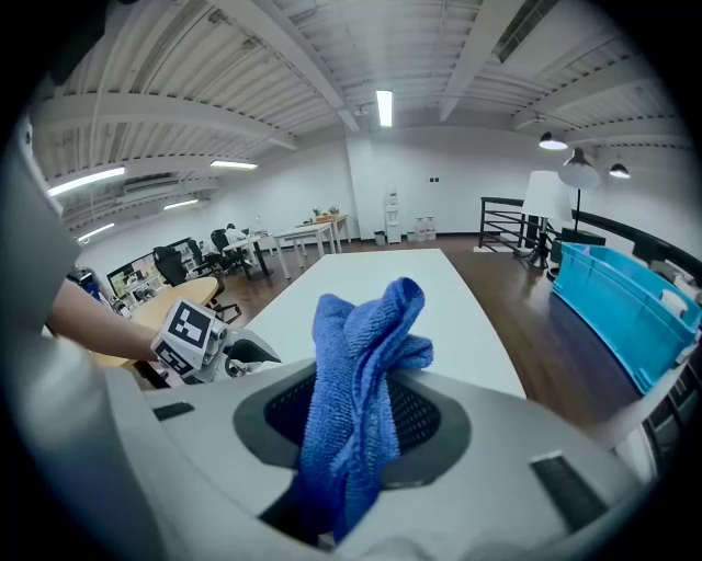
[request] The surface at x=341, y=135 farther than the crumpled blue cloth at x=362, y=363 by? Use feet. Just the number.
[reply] 10.1
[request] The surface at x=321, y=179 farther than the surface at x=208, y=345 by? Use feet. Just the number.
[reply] 11.5
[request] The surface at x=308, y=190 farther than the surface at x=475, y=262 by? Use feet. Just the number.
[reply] 10.8
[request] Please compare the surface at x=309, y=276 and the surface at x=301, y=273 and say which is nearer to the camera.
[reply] surface at x=309, y=276
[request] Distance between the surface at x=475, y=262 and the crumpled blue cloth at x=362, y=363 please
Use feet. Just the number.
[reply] 2.3
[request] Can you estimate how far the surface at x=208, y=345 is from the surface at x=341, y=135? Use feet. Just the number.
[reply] 14.9
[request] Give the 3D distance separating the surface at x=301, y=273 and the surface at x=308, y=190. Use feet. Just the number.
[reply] 7.7
